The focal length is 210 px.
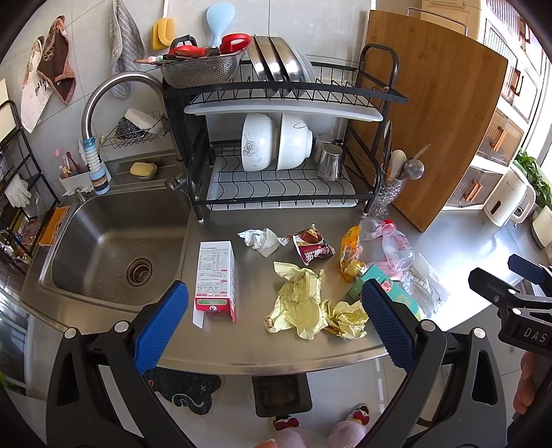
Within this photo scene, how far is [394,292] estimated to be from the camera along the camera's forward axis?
297 mm

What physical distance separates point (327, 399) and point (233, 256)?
995 millimetres

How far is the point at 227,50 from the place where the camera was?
213 mm

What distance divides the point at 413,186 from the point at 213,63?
0.51 meters

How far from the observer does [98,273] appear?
586 mm

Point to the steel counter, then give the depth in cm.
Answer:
[221, 338], 32.1 cm

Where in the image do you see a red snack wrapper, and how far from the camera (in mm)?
(312, 246), 388 mm

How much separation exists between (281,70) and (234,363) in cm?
48.6

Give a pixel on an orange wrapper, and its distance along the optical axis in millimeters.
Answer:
(350, 248), 354 millimeters

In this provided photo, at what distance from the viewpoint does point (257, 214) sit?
1.648 ft

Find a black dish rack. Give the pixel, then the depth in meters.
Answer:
(299, 87), 0.260 meters

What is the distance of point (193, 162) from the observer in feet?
1.38

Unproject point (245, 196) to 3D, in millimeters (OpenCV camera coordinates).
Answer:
(-71, -59, 483)

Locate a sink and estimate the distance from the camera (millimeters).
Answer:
(114, 248), 669 millimeters

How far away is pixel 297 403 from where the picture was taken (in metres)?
0.65

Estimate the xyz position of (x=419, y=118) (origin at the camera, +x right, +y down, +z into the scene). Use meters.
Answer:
(0.321, -0.233, 0.356)

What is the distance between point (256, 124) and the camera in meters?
0.44

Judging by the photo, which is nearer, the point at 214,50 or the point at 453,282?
the point at 214,50

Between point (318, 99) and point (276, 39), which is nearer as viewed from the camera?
point (276, 39)

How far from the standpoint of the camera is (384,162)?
438 mm

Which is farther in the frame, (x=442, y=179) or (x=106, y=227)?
(x=106, y=227)

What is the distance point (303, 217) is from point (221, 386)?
985mm

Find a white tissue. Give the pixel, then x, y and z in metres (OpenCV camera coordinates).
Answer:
(259, 238), at (-0.035, 0.033, 0.427)
